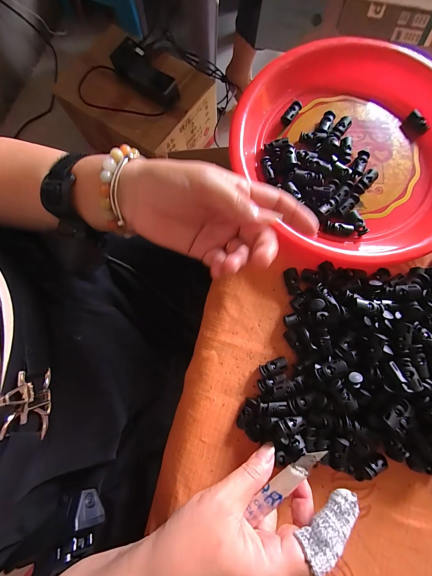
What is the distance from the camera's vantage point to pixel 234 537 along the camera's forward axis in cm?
15.9

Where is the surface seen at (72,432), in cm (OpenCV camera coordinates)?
(-13.4, 13.4, 22.7)

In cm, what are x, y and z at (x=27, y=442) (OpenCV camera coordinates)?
(-15.0, 12.2, 19.3)

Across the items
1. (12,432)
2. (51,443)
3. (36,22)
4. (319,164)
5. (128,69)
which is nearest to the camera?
(12,432)

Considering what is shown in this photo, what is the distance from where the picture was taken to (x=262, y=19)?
438 mm

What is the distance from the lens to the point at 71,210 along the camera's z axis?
0.687ft

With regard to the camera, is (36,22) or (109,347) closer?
(109,347)

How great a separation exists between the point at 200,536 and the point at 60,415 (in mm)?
153

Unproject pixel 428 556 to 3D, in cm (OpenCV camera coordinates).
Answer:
(18.5, 23.4, 21.2)

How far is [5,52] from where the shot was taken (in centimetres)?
83.6

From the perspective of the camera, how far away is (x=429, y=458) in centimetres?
20.7

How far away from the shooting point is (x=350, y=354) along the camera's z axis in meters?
0.216

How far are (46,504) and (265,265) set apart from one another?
304 millimetres

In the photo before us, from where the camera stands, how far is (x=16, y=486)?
7.72 inches

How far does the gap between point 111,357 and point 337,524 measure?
0.244m

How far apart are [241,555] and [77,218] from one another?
0.275 meters

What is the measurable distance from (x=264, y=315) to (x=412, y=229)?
0.181 meters

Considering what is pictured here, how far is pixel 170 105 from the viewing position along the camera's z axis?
68.0cm

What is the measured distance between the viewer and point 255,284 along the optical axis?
0.255 meters

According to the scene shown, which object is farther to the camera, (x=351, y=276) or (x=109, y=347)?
(x=109, y=347)

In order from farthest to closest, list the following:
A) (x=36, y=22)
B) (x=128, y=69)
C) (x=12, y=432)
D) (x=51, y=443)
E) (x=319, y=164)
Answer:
1. (x=36, y=22)
2. (x=128, y=69)
3. (x=319, y=164)
4. (x=51, y=443)
5. (x=12, y=432)

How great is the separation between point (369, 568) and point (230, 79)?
1.124 m

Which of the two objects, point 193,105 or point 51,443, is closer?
point 51,443
